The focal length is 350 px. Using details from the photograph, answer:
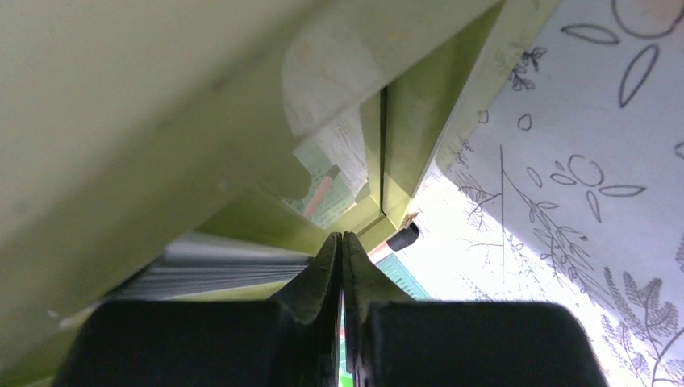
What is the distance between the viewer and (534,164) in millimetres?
86

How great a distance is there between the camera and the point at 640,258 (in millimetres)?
74

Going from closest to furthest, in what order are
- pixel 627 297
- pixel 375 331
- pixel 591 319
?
1. pixel 375 331
2. pixel 627 297
3. pixel 591 319

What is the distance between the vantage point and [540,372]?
0.030m

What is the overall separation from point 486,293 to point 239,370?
8.93 inches

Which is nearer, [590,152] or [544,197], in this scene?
[590,152]

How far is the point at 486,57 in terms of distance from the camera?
7.3 cm

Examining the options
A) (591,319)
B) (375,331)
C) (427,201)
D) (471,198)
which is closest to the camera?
(375,331)

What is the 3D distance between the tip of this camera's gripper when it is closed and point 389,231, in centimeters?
13.3

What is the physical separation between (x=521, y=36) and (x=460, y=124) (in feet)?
0.141

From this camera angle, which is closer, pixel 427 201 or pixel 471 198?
pixel 471 198

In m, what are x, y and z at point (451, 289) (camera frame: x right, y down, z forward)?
(0.110, 0.096, 0.360)

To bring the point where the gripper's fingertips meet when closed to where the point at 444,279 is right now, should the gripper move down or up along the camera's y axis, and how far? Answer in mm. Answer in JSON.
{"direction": "down", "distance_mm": 65}

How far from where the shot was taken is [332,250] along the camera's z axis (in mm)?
121

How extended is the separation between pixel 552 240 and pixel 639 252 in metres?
0.030

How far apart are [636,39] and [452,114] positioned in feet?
0.172

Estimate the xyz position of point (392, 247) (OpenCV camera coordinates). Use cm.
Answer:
(4.1, 4.3, 30.2)

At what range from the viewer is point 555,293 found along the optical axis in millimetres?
128

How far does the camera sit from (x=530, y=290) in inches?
5.91

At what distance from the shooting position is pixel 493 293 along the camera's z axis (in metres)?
0.212

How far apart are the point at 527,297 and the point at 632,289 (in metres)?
0.079

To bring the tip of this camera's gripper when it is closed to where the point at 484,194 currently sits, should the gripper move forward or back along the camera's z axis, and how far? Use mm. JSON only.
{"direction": "back", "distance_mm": 25}

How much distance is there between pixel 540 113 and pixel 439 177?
0.086m

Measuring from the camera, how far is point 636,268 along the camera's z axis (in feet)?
0.253

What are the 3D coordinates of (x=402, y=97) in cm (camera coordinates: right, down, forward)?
(1.9, -3.3, 11.6)

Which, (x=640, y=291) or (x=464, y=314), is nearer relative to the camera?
(x=464, y=314)

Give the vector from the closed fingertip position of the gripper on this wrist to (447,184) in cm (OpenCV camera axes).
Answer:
(4.6, -2.4, 0.5)
